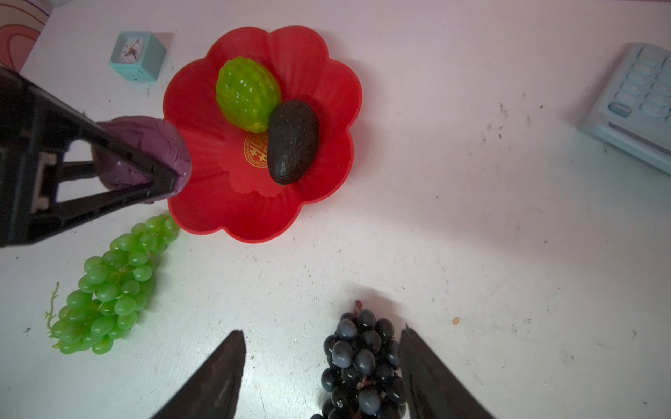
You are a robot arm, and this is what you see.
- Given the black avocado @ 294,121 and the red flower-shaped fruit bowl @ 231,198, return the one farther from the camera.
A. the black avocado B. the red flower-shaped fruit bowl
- B. the red flower-shaped fruit bowl
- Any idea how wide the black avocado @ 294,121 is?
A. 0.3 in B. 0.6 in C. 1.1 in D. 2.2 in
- D. 2.2 in
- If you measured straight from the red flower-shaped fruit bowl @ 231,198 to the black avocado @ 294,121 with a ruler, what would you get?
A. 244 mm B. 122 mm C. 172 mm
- B. 122 mm
